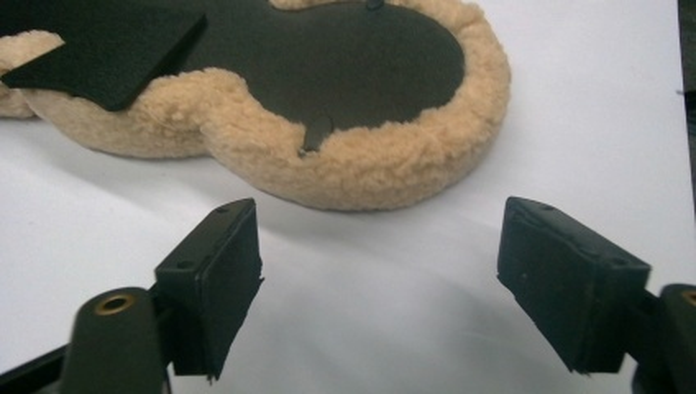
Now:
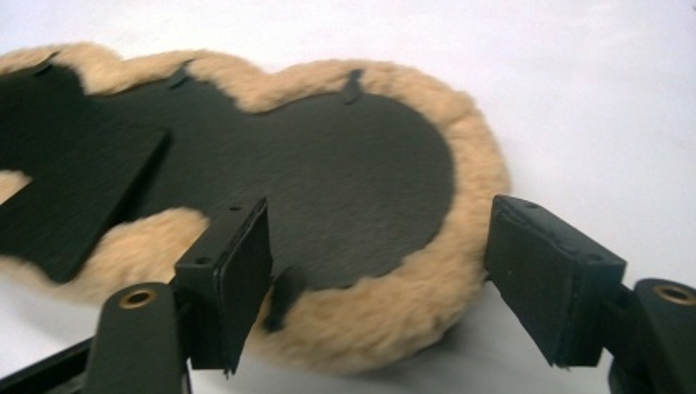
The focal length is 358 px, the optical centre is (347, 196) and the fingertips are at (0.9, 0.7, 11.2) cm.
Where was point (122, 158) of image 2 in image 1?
[160, 31]
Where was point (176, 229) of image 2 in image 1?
[218, 79]
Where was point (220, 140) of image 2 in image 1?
[253, 25]
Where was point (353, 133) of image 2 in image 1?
[374, 32]
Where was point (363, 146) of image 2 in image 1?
[383, 42]
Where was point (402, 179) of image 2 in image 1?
[417, 67]
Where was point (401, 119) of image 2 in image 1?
[419, 24]
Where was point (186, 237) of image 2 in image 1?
[228, 85]
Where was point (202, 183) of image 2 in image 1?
[237, 53]
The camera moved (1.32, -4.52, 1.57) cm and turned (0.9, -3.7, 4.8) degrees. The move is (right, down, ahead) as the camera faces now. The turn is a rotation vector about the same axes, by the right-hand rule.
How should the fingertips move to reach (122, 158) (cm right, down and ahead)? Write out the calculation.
In image 1: (160, 31)
Lens distortion: small
Corrected for the turn = (160, 31) rotated by (-0.9, 3.7, -4.8) degrees = (177, 57)
Disparity in y = 57 - 158 = -101 px
Pixels from centre = 57 - 196 = -139 px
Depth = (focal length * move down - pixels from centre * move ahead) / disparity = (358 * (-4.52) - (-139) * 1.57) / (-101) = (-1618.16 - (-218.23)) / (-101) = -1399.93 / (-101) = 13.9 cm
Right of the camera = (x - centre x) * depth / focal length = (122 - 347) * 13.9 / 358 = -8.7 cm
Down from the camera = (y - centre y) * depth / focal length = (158 - 196) * 13.9 / 358 = -1.5 cm
From the fingertips = (right, down, depth) - fingertips = (-8.7, -1.5, 13.9) - (0.9, 0.7, 11.2) = (-9.6, -2.2, 2.7) cm
Is that point where the fingertips would close? no
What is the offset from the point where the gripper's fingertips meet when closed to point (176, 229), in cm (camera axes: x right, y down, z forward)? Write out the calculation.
In image 1: (218, 79)
Lens distortion: small
Corrected for the turn = (218, 79) rotated by (-0.9, 3.7, -4.8) degrees = (235, 98)
Disparity in y = 98 - 229 = -131 px
Pixels from centre = 98 - 196 = -98 px
Depth = (focal length * move down - pixels from centre * move ahead) / disparity = (358 * (-4.52) - (-98) * 1.57) / (-131) = (-1618.16 - (-153.86)) / (-131) = -1464.3 / (-131) = 11.2 cm
Right of the camera = (x - centre x) * depth / focal length = (176 - 347) * 11.2 / 358 = -5.3 cm
Down from the camera = (y - centre y) * depth / focal length = (229 - 196) * 11.2 / 358 = 1.0 cm
From the fingertips = (right, down, depth) - fingertips = (-5.3, 1.0, 11.2) - (0.9, 0.7, 11.2) = (-6.2, 0.3, 0.0) cm
Is that point where the fingertips would close? no
